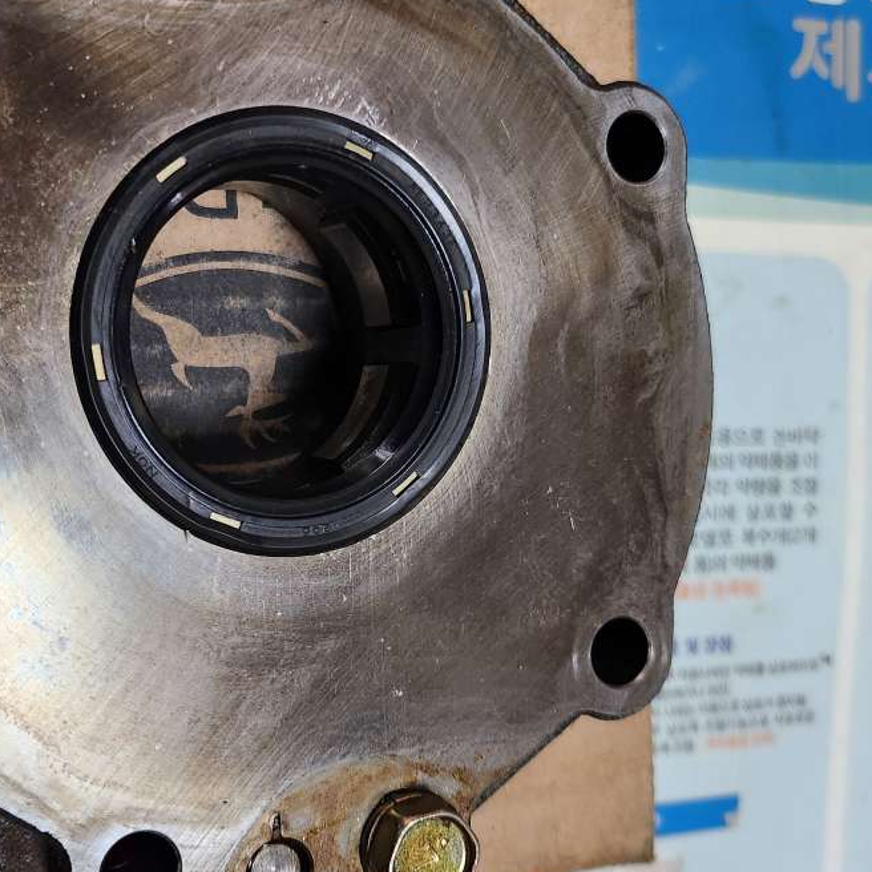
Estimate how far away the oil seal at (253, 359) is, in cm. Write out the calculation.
Endpoints: (278, 110), (278, 555)
True size ~ 6.6 cm
Size in the image = 555 - 110 = 445 px
Focal length ~ 1230 px
Distance from the camera = focal length * true size / size in the image = 1230 * 6.6 / 445 = 18.2 cm
